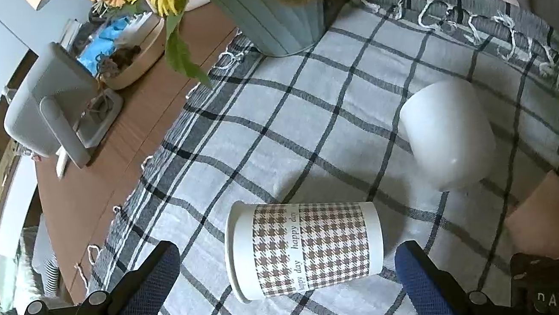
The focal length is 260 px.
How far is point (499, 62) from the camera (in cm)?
20.1
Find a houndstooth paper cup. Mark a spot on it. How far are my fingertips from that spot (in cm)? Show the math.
Where the fingertips would meet: at (286, 236), depth ≈ 13.1 cm
Houndstooth paper cup: at (305, 249), depth ≈ 14.5 cm
Forward = object depth - fingertip depth = 14.5 - 13.1 = 1.4 cm
Right of the fingertips ≈ 1.1 cm
Down from the fingertips ≈ 1.2 cm
Distance = √(forward² + right² + down²) = √(1.4² + 1.1² + 1.2²) = 2.1 cm
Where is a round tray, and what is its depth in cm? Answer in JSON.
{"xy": [137, 57], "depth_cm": 38.1}
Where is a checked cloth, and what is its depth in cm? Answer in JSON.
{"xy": [333, 117], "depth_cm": 24.2}
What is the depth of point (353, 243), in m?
0.15
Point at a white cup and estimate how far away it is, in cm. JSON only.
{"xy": [449, 135], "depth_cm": 14.7}
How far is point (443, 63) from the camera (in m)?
0.23
